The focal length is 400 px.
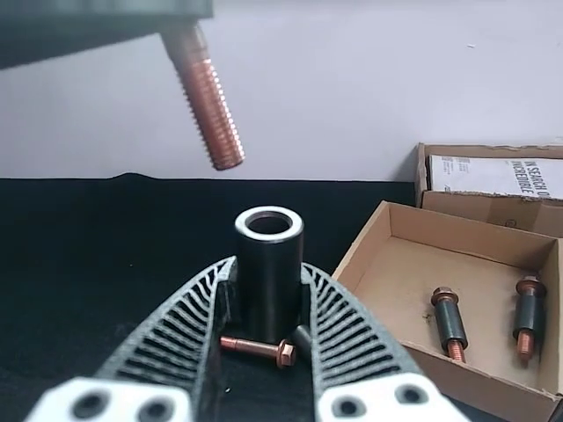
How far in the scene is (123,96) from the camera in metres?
0.50

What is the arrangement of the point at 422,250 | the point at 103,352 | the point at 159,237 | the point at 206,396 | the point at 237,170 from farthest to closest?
the point at 237,170, the point at 159,237, the point at 422,250, the point at 103,352, the point at 206,396

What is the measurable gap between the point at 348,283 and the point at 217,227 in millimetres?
181

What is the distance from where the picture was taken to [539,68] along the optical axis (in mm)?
402

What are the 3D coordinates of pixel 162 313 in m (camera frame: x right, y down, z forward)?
(-0.029, 0.027, 0.100)

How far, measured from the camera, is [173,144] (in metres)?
0.52

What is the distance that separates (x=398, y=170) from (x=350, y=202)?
75 mm

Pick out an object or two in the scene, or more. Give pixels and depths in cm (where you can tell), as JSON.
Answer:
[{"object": "black sleeve", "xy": [268, 258], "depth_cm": 11.1}, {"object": "loose bolt", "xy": [258, 347]}, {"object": "white wall", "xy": [395, 71], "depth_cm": 42.8}]

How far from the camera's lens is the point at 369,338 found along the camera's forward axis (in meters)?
0.09

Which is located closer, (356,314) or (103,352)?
(356,314)

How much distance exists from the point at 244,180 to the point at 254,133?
72 millimetres

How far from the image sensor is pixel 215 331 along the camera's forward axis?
101 millimetres

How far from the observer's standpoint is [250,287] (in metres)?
0.12

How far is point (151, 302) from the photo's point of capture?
1.197 feet

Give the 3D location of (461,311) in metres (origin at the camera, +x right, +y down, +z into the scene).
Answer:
(0.145, 0.084, 0.317)

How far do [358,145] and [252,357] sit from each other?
282mm

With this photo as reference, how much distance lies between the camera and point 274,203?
48.6cm

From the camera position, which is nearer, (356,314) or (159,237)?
(356,314)
